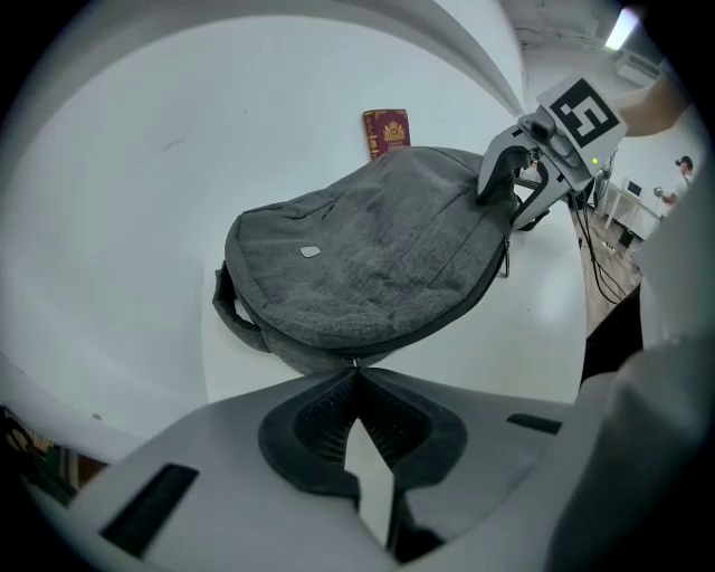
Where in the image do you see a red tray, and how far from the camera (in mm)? I can't spot any red tray.
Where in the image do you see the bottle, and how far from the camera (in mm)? The camera can't see the bottle from here.
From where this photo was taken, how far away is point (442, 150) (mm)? 224 mm
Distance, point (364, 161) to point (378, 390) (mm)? 630 mm
